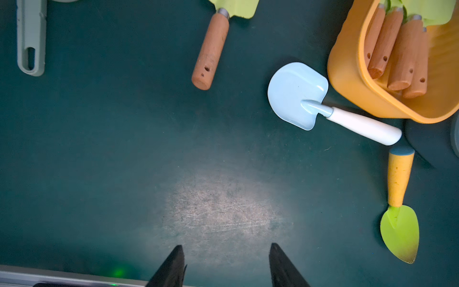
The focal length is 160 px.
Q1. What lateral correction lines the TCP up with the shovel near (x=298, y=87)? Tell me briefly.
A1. Around 10.0 centimeters right.

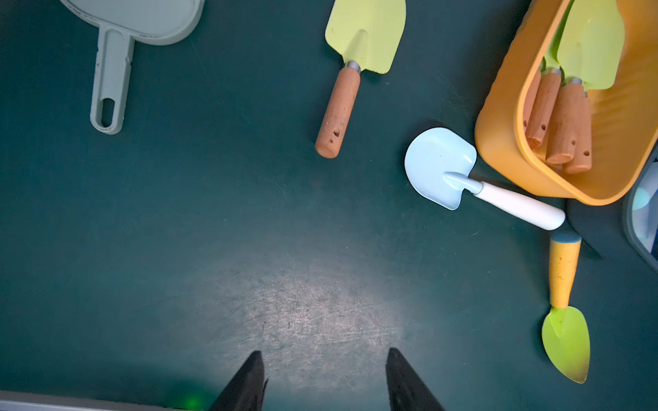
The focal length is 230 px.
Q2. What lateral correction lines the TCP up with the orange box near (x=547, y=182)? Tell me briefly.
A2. Around 21.4 centimeters right.

